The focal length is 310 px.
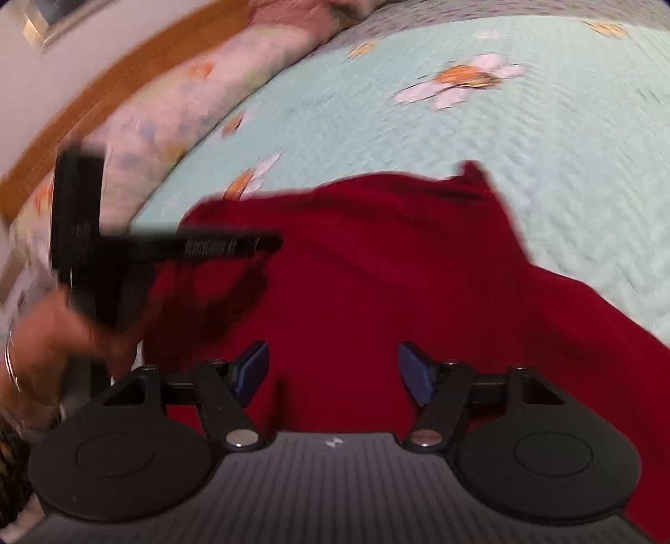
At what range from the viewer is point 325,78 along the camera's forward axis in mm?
669

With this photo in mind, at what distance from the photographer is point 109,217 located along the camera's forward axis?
59.8 cm

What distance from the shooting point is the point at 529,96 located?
0.239 m

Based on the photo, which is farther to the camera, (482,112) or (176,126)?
(176,126)

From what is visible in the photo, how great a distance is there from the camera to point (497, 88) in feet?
0.898

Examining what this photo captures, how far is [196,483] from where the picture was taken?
0.042 m

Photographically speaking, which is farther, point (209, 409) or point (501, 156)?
point (501, 156)

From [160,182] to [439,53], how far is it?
0.715m

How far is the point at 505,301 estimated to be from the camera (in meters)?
0.128

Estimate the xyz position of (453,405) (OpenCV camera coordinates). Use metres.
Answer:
(0.029, 0.032, 0.069)

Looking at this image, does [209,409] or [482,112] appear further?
[482,112]

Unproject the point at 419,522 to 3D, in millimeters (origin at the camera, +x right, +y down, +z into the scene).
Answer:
(13, 38, 36)

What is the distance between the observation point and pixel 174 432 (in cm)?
5.4

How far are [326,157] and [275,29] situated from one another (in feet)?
3.315

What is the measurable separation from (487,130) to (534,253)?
0.491 feet

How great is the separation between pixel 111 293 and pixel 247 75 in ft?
3.063

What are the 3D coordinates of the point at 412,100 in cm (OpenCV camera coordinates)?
(9.6, -22.7, 34.8)

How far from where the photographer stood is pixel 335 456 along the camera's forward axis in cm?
5.2

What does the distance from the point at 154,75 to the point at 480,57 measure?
139.9cm

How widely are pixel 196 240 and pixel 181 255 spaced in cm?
1.5

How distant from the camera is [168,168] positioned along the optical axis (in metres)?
0.704

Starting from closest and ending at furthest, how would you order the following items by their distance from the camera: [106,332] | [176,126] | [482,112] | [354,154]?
[106,332] → [482,112] → [354,154] → [176,126]

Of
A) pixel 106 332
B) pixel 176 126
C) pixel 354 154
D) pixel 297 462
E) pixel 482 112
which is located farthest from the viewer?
pixel 176 126
